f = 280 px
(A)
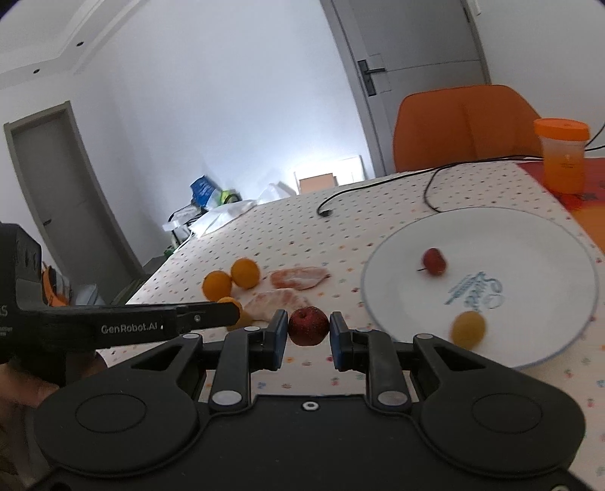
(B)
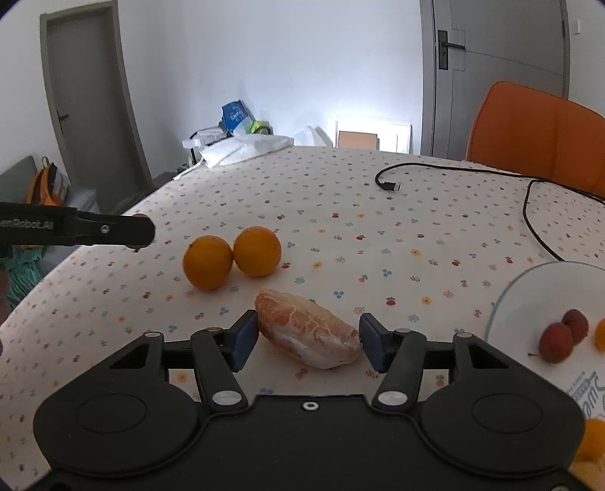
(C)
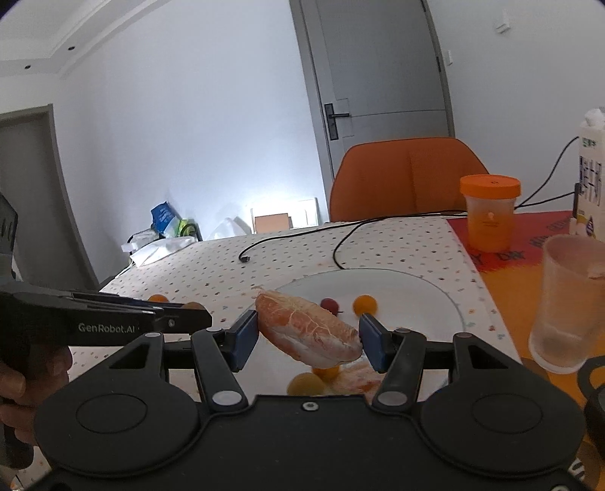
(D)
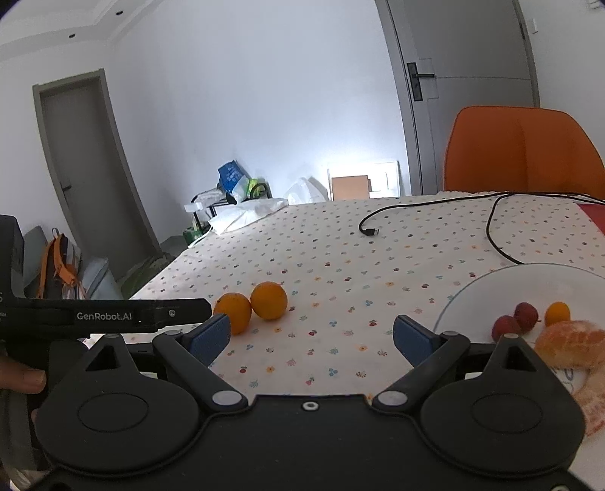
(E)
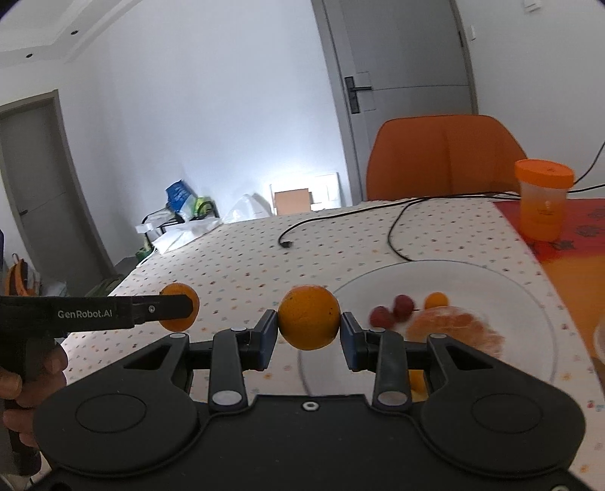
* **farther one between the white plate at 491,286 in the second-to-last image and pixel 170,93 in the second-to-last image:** Pixel 170,93 in the second-to-last image.
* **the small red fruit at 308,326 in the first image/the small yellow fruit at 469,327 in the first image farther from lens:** The small yellow fruit.
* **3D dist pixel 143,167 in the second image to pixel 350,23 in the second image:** 217.8 centimeters.
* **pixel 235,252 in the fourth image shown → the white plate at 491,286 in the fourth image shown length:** 37.5 centimeters.
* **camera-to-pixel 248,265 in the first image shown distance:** 34.4 centimeters.
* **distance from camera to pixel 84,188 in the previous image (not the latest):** 185.1 centimeters.
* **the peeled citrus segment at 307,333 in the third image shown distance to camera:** 11.6 centimeters.
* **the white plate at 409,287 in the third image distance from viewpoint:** 27.5 centimeters.
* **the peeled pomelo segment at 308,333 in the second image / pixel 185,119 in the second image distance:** 244.6 centimeters.
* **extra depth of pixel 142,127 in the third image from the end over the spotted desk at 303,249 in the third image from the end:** 125.5 centimeters.
